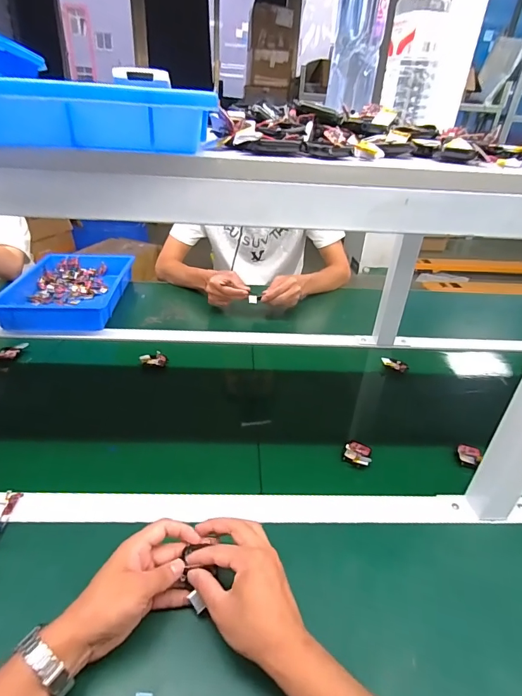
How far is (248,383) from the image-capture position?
1205 millimetres

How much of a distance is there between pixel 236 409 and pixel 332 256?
538mm

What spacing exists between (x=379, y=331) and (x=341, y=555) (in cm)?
51.0

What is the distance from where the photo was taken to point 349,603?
436 millimetres

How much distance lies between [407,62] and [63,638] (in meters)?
0.732

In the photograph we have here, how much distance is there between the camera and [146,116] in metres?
0.292

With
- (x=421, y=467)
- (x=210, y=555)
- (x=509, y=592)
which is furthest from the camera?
(x=421, y=467)

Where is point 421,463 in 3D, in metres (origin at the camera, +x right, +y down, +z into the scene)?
(0.283, 0.204, 0.711)

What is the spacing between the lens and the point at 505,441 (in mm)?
477

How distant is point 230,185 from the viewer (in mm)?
334

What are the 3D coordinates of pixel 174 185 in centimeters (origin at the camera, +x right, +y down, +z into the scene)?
(-7.4, -13.9, 33.3)

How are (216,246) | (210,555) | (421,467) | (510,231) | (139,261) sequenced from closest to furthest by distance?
1. (510,231)
2. (210,555)
3. (421,467)
4. (216,246)
5. (139,261)

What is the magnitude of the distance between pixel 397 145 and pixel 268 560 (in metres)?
0.410

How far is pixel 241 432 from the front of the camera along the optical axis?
120.0cm

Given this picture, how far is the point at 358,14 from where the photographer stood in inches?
18.97

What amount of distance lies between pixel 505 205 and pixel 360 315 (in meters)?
0.793

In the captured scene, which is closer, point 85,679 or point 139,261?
point 85,679

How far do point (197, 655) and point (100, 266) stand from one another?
96.2cm

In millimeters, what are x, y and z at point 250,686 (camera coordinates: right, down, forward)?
(-10, 301, 358)

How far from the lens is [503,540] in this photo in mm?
483

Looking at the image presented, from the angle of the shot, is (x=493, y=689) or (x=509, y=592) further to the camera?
(x=509, y=592)

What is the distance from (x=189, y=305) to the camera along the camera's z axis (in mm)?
1017

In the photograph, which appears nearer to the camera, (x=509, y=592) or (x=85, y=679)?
(x=85, y=679)
